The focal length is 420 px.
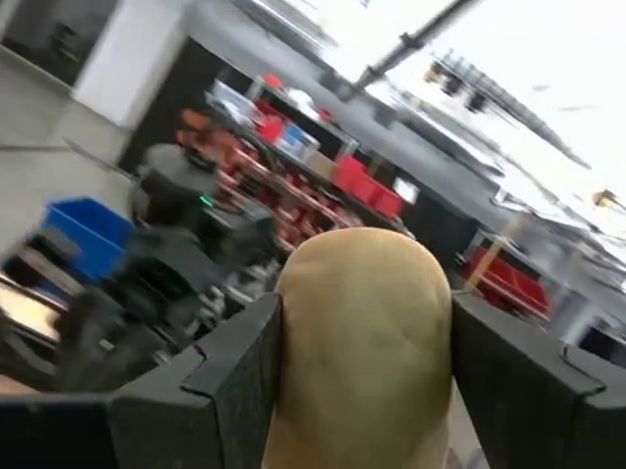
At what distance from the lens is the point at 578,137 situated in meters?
4.244

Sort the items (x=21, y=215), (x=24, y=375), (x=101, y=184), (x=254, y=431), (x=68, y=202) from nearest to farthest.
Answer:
(x=254, y=431) < (x=24, y=375) < (x=68, y=202) < (x=21, y=215) < (x=101, y=184)

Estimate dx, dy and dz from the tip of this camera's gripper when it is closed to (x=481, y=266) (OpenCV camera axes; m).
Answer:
(1.873, 0.336, 4.557)

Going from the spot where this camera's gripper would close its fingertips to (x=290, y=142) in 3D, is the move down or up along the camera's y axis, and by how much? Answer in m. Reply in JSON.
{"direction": "up", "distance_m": 0.533}

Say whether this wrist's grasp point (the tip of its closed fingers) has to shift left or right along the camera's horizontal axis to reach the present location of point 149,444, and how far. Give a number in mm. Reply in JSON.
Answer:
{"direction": "left", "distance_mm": 29}

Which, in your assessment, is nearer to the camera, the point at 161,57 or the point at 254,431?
the point at 254,431

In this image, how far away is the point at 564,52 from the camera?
140.71 inches

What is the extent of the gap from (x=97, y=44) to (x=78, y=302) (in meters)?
5.413

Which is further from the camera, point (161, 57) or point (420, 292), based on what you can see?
point (161, 57)

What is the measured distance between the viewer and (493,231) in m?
4.913

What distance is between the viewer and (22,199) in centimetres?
265.2

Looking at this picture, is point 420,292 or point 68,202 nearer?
point 420,292

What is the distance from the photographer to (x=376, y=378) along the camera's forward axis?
0.091 m

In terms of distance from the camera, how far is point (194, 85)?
4388 millimetres

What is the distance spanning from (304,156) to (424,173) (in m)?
2.888

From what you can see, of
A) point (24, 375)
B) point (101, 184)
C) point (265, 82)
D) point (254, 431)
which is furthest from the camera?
point (265, 82)

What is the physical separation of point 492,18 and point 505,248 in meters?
2.505

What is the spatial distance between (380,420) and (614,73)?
4.417 meters

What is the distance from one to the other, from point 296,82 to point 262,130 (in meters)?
2.638

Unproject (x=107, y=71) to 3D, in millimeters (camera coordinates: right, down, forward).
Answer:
(-2279, -1819, 4724)

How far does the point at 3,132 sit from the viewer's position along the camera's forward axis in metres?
3.346

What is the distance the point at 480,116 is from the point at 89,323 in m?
4.963

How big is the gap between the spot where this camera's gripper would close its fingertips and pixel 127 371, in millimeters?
283

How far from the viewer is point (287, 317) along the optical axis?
0.101 m

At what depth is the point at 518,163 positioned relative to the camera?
467.6cm

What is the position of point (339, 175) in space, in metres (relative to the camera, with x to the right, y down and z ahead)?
(0.145, -0.317, 2.263)

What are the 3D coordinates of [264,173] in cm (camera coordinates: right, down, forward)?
(-27.0, -33.8, 236.8)
